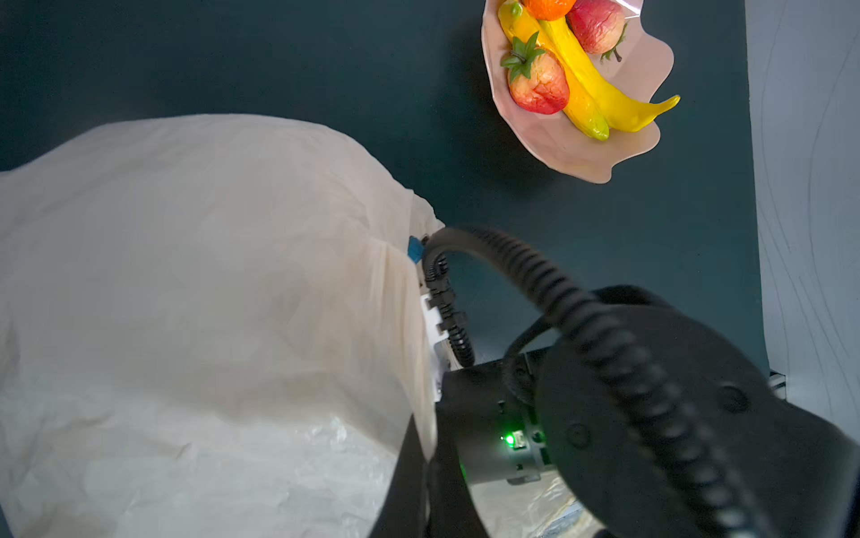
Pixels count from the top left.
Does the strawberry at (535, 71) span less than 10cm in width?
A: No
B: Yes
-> B
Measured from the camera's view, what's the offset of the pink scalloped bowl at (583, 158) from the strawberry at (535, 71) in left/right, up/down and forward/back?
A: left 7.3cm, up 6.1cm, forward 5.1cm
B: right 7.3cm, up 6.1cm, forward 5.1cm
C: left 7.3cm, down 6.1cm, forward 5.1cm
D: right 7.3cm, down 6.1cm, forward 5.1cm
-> D
